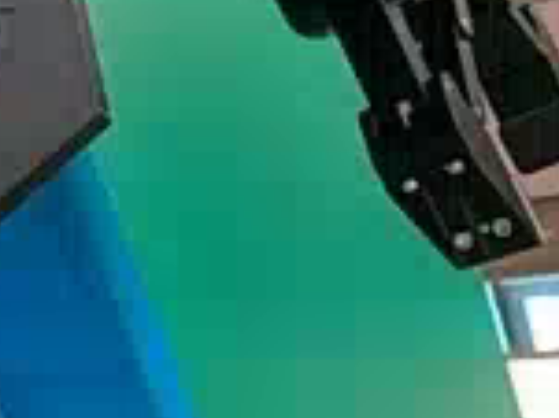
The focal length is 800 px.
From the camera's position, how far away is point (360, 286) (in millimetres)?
762

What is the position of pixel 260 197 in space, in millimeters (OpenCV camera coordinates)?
(-15, -9, 636)

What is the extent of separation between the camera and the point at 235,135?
619 mm

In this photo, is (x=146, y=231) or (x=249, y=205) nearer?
(x=146, y=231)

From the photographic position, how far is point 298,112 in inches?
27.89

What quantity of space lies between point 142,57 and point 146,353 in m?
0.256

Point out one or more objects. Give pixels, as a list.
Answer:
- nut (31, 27)

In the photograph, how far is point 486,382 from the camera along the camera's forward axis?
102.8 centimetres

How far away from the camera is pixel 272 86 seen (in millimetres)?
678

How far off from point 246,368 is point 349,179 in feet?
0.856

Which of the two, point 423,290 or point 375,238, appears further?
point 423,290

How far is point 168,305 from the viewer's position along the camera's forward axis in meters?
0.520

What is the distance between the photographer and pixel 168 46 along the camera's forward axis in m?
0.565

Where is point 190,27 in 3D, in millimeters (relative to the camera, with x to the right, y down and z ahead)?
(-66, -134, 592)

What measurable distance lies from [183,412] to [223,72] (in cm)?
32.5

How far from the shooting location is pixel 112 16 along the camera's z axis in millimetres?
517

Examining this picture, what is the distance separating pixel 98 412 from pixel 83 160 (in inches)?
4.65
